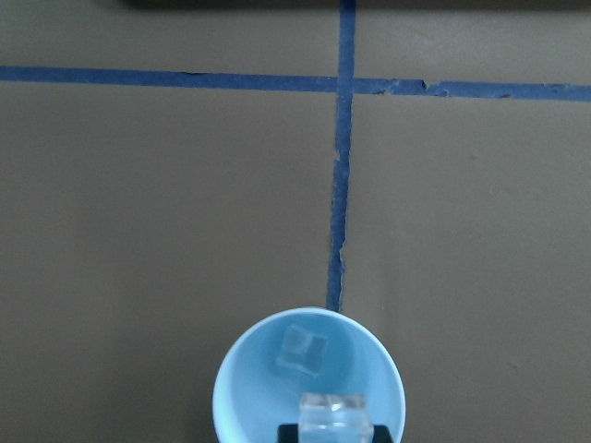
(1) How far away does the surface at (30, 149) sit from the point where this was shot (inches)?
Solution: 11 in
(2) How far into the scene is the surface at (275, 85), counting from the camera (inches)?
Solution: 10 in
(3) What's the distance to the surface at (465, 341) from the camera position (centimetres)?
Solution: 25 cm
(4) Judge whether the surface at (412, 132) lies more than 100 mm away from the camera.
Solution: yes
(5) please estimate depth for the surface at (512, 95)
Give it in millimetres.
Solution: 259 mm
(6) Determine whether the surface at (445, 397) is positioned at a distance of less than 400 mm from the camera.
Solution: yes
